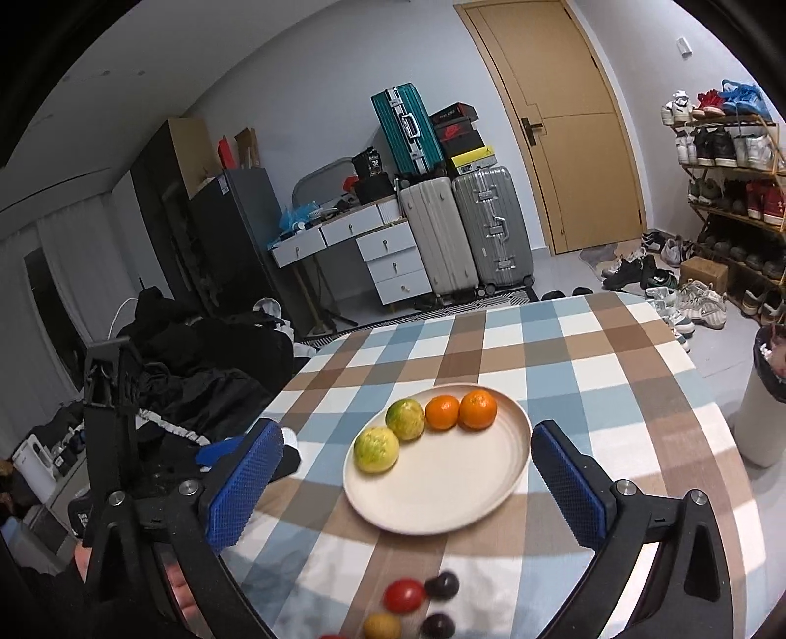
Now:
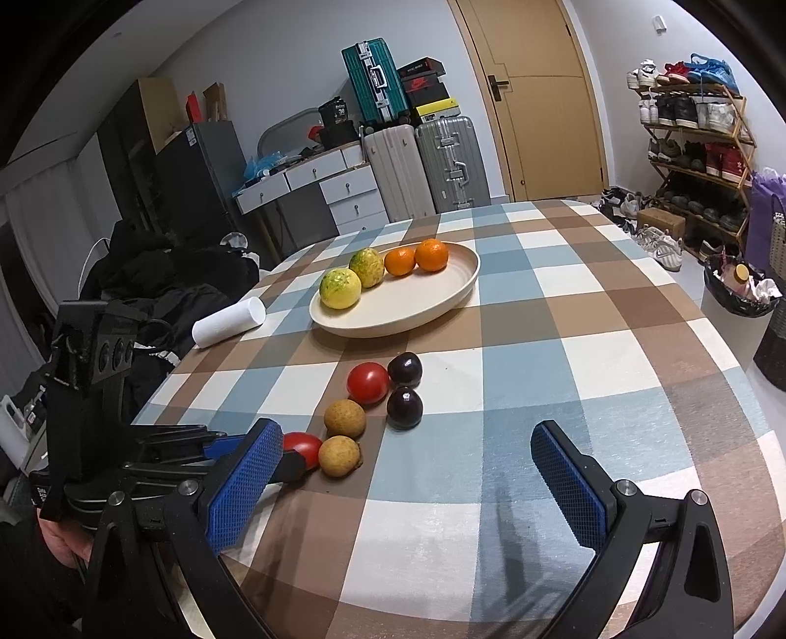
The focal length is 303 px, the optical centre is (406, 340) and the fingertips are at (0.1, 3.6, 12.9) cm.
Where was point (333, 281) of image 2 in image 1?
[368, 449]
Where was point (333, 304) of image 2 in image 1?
[369, 468]
